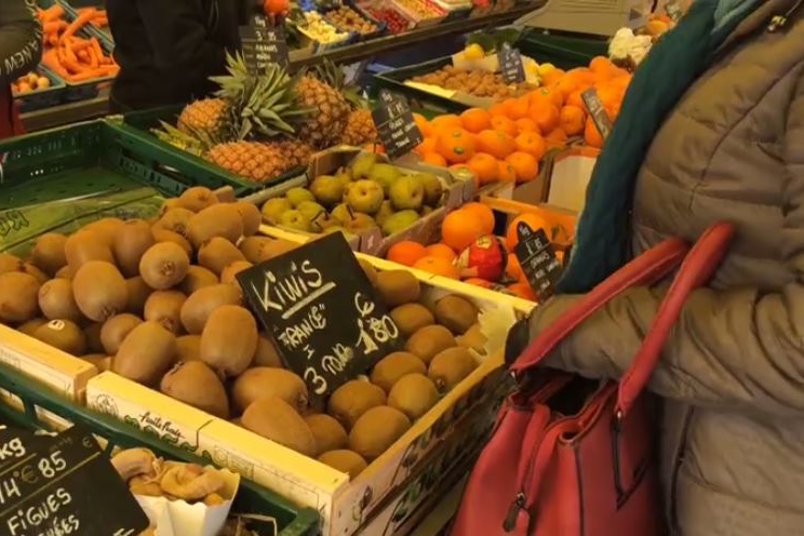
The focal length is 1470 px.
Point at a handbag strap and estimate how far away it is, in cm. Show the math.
Position in the image: (672, 309)
Edge pixels: (616, 415), (724, 223)
Size in pixels = √((724 - 616)² + (415 - 223)²) = 220 px
Physical size ≈ 20.9 cm
Depth = focal length · physical size / size in pixels = 1470 · 20.9 / 220 = 139.6 cm
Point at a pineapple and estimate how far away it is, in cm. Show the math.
Position in the image: (250, 160)
Edge pixels: (208, 152), (291, 166)
Size in pixels = √((291 - 208)² + (166 - 152)²) = 84 px
Physical size ≈ 13.1 cm
Depth = focal length · physical size / size in pixels = 1470 · 13.1 / 84 = 229.2 cm
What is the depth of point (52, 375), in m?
1.57
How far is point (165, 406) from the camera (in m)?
1.52
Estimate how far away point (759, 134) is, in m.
1.37
